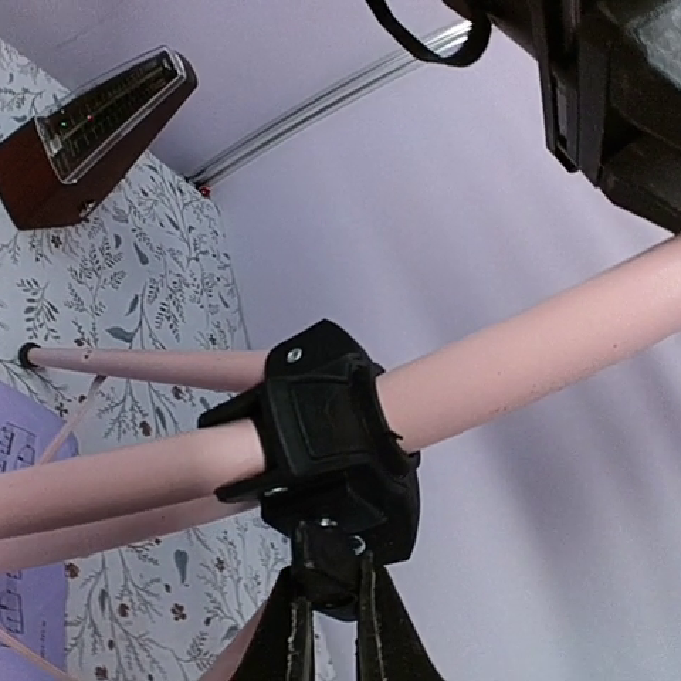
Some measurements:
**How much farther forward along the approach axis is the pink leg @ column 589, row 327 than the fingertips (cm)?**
Approx. 1.3 centimetres

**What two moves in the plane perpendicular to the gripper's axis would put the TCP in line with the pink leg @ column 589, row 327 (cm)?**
4.8 centimetres right, then 5.4 centimetres up

